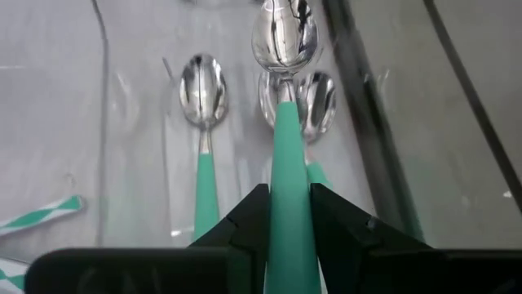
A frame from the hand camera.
finger alignment to the teal-handled spoon at <285, 122> (centimetres) = left by 0.1; up by 2.5
